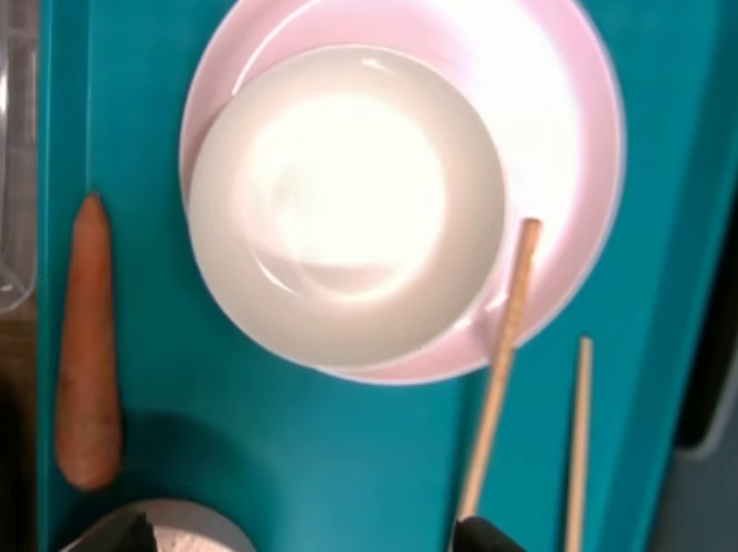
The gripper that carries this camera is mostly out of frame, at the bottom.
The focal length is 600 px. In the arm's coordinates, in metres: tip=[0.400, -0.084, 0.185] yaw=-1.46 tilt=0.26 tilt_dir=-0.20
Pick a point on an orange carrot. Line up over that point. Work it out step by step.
Orange carrot: at (89, 437)
Spot straight below the gripper: (270, 324)
Offset right in the image ≈ -0.079 m
Offset up in the image ≈ -0.048 m
Image right, in the arm's axes = (cos(yaw), sin(yaw)) = (cos(-1.46), sin(-1.46)) = (0.111, -0.994)
Image up, in the arm's axes = (-sin(yaw), cos(yaw)) = (0.994, 0.111)
Move = offset right × image right + offset up × image up = -0.079 × (0.111, -0.994) + (-0.048) × (0.994, 0.111) = (-0.056, 0.073) m
New position = tip + move = (0.400, -0.084) + (-0.056, 0.073) = (0.344, -0.011) m
Length of the move = √((-0.056)² + 0.073²) = 0.092 m
Lined up already (within 0.02 m)? 0.092 ≥ 0.02, so no
